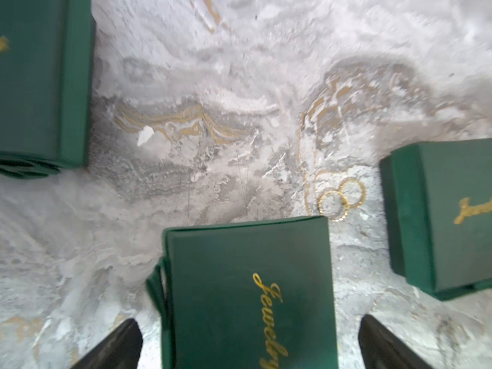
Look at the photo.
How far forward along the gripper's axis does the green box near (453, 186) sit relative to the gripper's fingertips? 2.3 inches
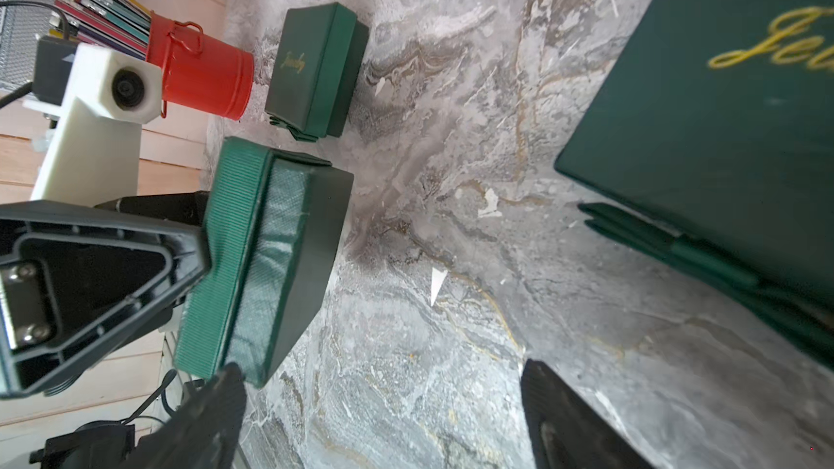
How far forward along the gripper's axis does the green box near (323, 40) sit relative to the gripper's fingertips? 7.1 inches
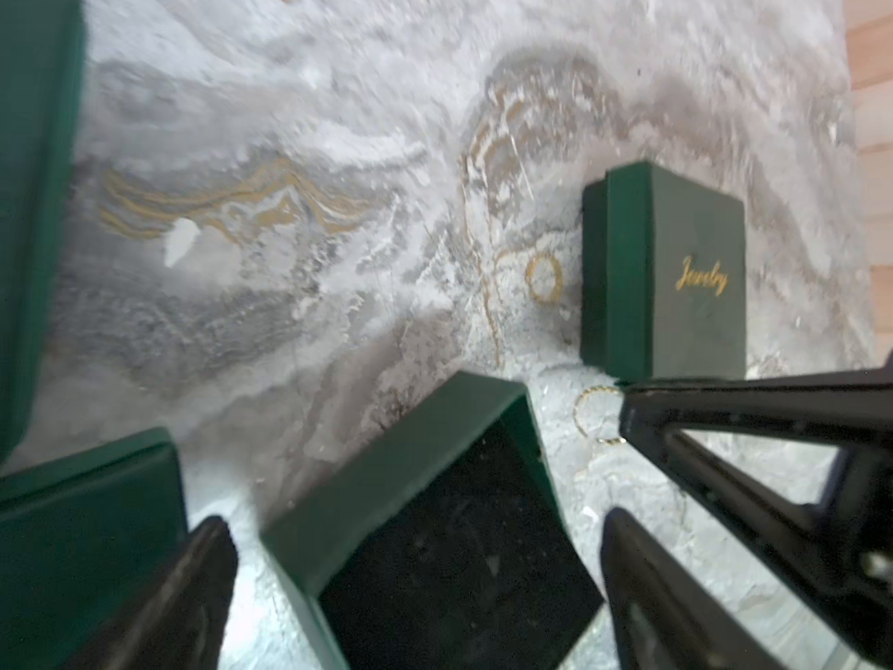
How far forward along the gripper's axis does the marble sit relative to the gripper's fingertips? 4.7 inches
